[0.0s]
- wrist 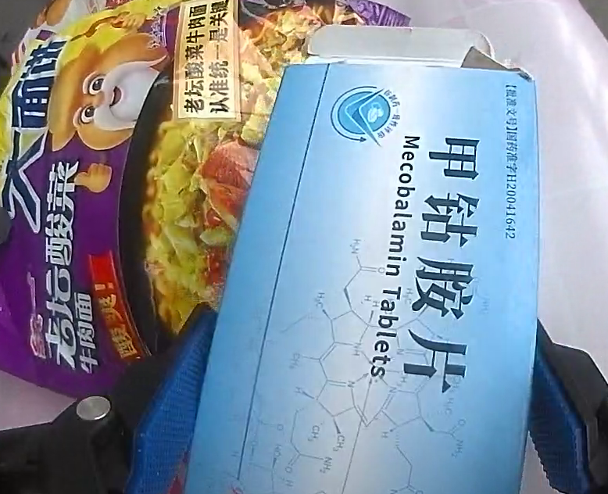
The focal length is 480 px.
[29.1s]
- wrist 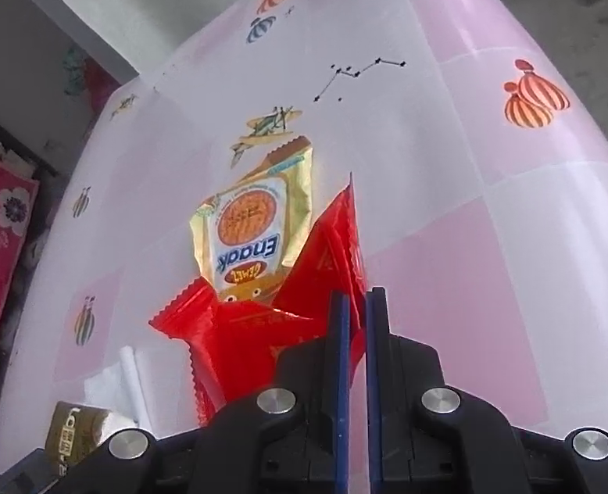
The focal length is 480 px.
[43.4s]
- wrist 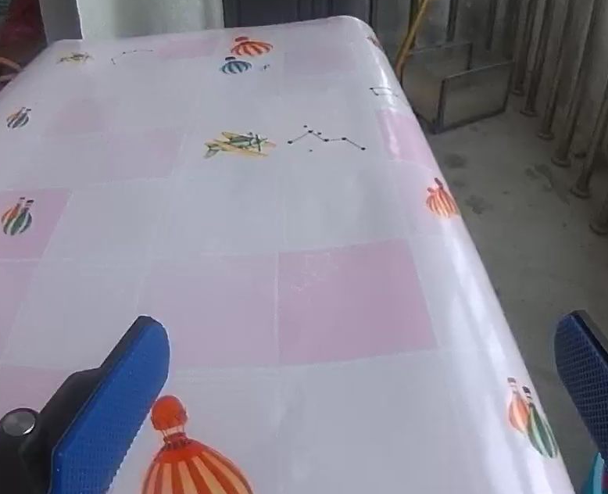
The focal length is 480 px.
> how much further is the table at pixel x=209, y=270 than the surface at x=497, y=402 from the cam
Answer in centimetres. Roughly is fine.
about 9cm
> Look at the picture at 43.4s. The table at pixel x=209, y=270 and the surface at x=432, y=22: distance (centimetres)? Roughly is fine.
about 153cm
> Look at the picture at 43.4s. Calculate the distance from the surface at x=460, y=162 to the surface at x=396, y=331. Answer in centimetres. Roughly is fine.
about 100cm
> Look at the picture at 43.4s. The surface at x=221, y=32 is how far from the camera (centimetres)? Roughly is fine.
about 69cm
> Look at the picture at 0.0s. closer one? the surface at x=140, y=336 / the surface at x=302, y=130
the surface at x=302, y=130
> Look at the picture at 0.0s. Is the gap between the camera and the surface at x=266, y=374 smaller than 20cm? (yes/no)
yes
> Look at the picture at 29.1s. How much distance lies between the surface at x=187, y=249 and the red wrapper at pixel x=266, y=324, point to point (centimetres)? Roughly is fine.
about 19cm
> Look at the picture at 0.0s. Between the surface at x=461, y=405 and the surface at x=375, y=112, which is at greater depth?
the surface at x=375, y=112
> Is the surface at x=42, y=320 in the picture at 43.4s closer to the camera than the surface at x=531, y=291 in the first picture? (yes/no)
no
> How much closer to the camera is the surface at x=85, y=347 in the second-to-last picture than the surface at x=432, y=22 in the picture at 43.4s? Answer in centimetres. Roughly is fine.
117cm
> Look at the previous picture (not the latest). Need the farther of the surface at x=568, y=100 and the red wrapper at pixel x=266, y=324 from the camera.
the surface at x=568, y=100
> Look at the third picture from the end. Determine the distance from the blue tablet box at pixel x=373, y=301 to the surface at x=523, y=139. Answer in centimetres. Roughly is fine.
about 5cm
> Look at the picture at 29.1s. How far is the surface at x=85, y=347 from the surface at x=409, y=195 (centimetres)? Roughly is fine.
about 29cm
